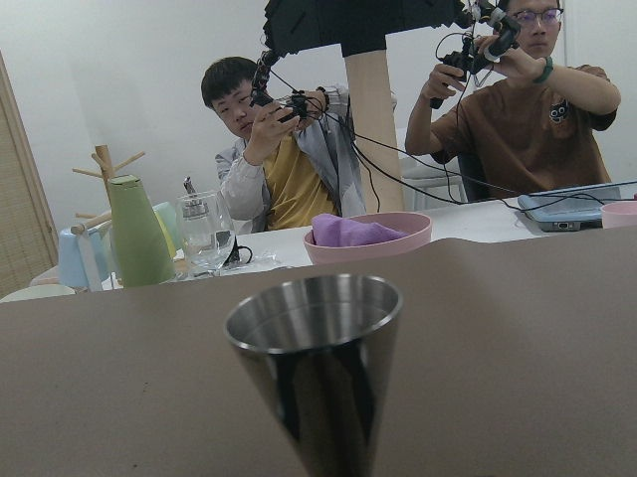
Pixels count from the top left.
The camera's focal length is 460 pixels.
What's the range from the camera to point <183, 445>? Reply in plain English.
From where the picture was taken, point <183, 445> is about 0.260 metres away.
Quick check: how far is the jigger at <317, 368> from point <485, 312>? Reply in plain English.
The jigger at <317, 368> and point <485, 312> sit about 0.285 metres from each other.
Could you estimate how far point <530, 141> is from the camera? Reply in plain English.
In this image, the depth of point <530, 141> is roughly 1.441 metres.
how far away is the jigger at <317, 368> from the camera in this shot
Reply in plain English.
The camera is separated from the jigger at <317, 368> by 0.104 metres.
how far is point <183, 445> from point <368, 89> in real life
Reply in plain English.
Point <368, 89> and point <183, 445> sit about 0.932 metres from each other.
